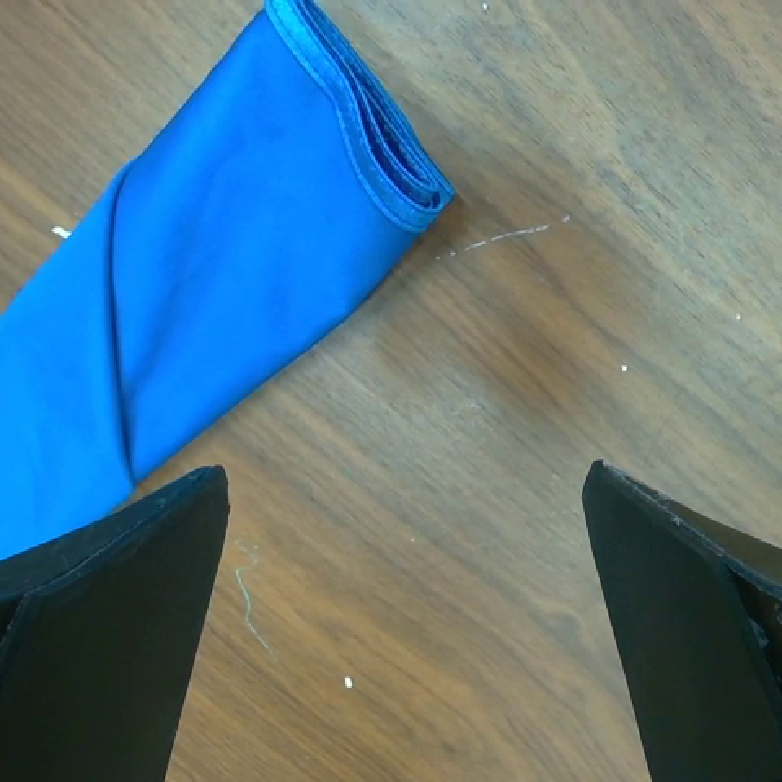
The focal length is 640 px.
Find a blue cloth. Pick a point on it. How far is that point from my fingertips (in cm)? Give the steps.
Where the fingertips would meet: pixel (404, 478), depth ≈ 14.9 cm
Blue cloth: pixel (287, 188), depth ≈ 19.1 cm
Ahead = object depth − fingertip depth = 19.1 − 14.9 = 4.2 cm
Right of the fingertips ≈ -3.5 cm
Down from the fingertips ≈ -8.2 cm
Total distance = √(ahead² + right² + down²) = √(4.2² + (-3.5)² + (-8.2)²) = 9.9 cm
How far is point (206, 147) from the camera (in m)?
0.193
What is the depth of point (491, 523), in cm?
23.8
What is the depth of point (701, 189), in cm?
19.1
